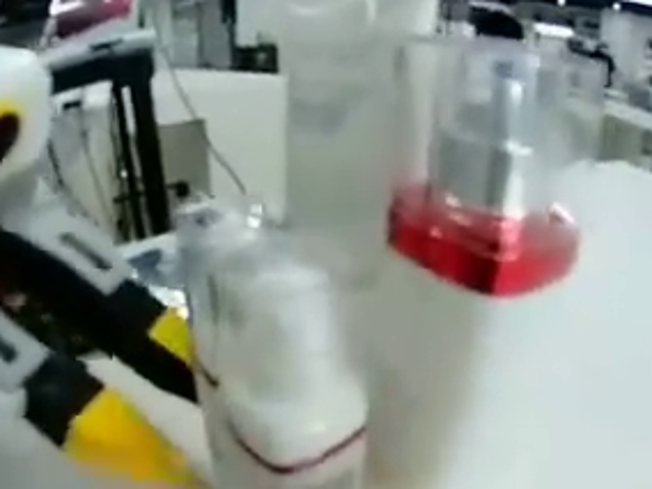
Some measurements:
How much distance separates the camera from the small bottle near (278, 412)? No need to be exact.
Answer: Estimated at 9 centimeters.
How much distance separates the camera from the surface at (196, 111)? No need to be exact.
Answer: Estimated at 182 centimeters.
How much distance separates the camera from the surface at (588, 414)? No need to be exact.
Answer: Estimated at 21 centimeters.
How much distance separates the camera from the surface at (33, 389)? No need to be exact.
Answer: Estimated at 13 centimeters.
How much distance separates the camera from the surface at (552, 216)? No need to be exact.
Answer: Estimated at 9 centimeters.
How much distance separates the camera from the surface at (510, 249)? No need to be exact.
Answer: Estimated at 9 centimeters.
